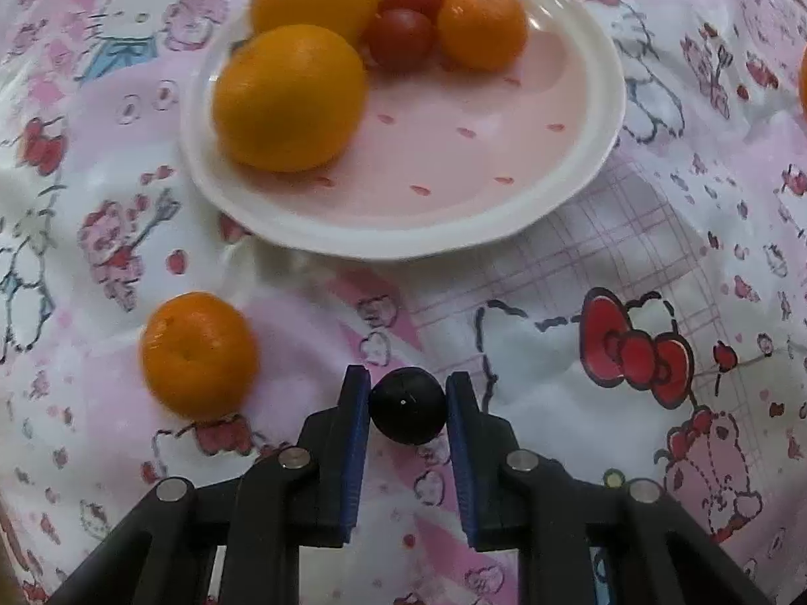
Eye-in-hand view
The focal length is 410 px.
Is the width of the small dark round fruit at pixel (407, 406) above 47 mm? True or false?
false
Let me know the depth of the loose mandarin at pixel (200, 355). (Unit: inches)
4.4 in
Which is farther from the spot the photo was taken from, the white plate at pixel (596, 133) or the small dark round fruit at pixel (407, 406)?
the white plate
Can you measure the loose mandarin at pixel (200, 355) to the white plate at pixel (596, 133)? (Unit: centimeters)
16.0 cm
